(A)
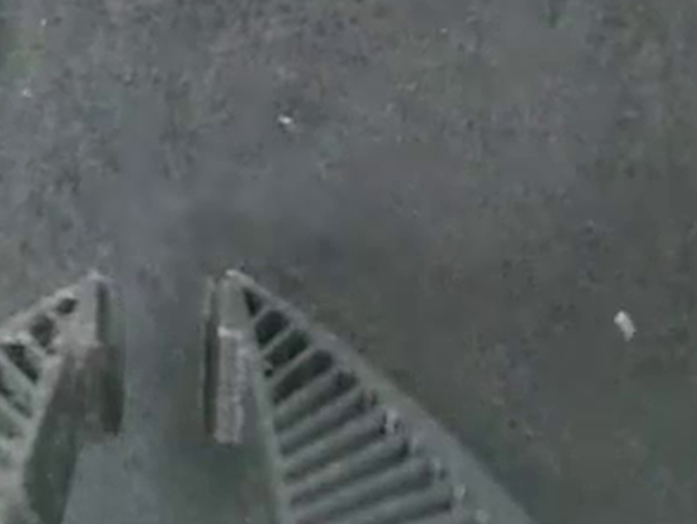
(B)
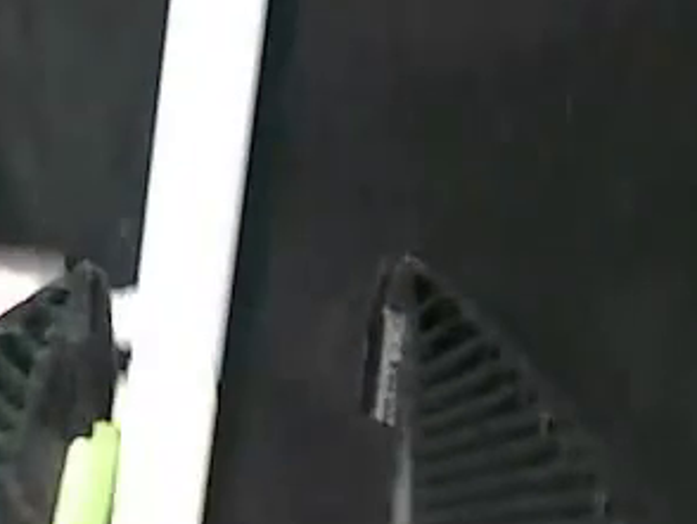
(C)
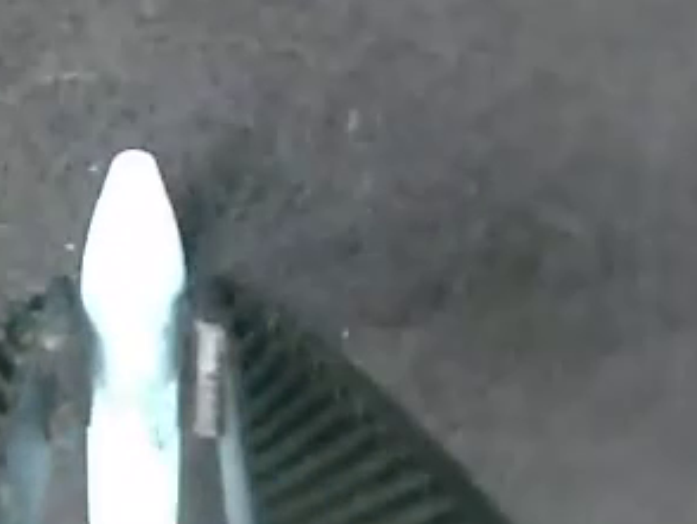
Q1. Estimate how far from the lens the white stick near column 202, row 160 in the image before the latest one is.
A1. Roughly 5.7 inches.

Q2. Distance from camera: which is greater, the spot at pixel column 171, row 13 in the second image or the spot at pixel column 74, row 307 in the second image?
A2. The spot at pixel column 171, row 13 in the second image.

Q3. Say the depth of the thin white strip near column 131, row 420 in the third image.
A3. Roughly 5.6 inches.

